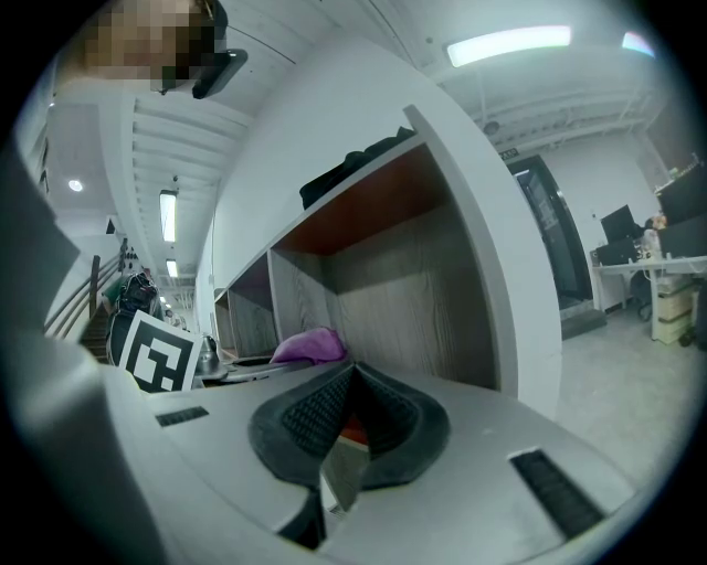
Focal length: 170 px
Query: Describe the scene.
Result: A fisheye view shows a gripper with black textured fingers in front of a white shelving unit with wood-grain compartments. A purple item lies by the shelf, and a black-and-white square marker stands to the left. The room has white walls, bright ceiling lights and a desk with a monitor on the right.
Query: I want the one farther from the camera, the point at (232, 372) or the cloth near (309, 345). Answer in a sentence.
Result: Between the point at (232, 372) and the cloth near (309, 345), the greater distance from the camera belongs to the cloth near (309, 345).
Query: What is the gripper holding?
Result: The gripper doesn't appear to be holding anything.
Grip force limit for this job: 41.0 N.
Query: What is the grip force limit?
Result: The grip force limit is 41.0 N.
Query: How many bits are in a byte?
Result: Eight bits
